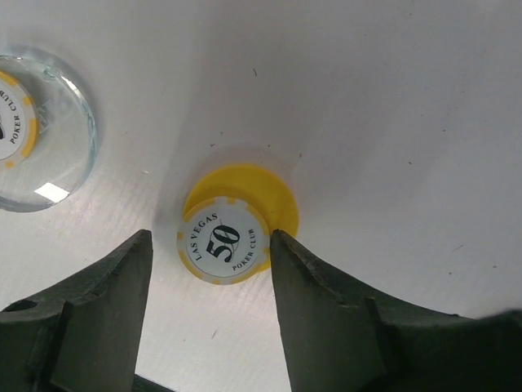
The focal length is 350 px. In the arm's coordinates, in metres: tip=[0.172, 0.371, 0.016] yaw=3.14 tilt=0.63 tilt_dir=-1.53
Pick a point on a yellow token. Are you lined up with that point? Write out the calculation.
Yellow token: at (225, 237)
Spot straight below the gripper: (211, 235)
Offset right in the picture ≈ 0.006 m
Offset up in the picture ≈ 0.001 m
Picture right, in the arm's axes = (cos(yaw), sin(yaw)) = (cos(3.14), sin(3.14)) = (-1.000, 0.002)
Picture up, in the arm's axes = (-sin(yaw), cos(yaw)) = (-0.002, -1.000)
Move = offset right * picture right + offset up * picture up = 0.006 * (-1.000, 0.002) + 0.001 * (-0.002, -1.000) = (-0.006, -0.001) m
New position = tip + move = (0.172, 0.371) + (-0.006, -0.001) = (0.166, 0.370) m
Distance to move = sqrt((-0.006)^2 + (-0.001)^2) = 0.006 m
Lined up (within 0.02 m)? 0.006 < 0.02, so yes
